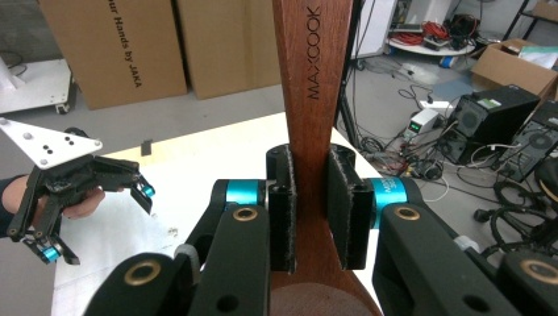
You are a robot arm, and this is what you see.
Prompt: How far is the point at <434, 119> from me, looking through this camera? Measure in m. Number only.
Response: 1.60

Prompt: How far is the point at <175, 159> from me, looking through this camera? Measure in m. Number only.
Response: 0.58

Prompt: How far is the point at <382, 170> from me, looking through this camera? Measure in m. Number only.
Response: 1.44

Prompt: How far is the point at <415, 13> from me, looking through this camera? Measure in m. Number only.
Response: 2.40

Prompt: How far is the point at <66, 73> from me, looking through this camera? Measure in m. Number only.
Response: 1.90

Prompt: How far is the point at <248, 73> from me, looking through this camera? Measure in m. Number only.
Response: 1.87

Prompt: If I'm looking through this camera, how far away is the point at <41, 290>? Measure in m. Number only.
Response: 1.02

Prompt: From the point at <434, 119>, how far is the point at <66, 73>? Measure in m. Number only.
Response: 2.35

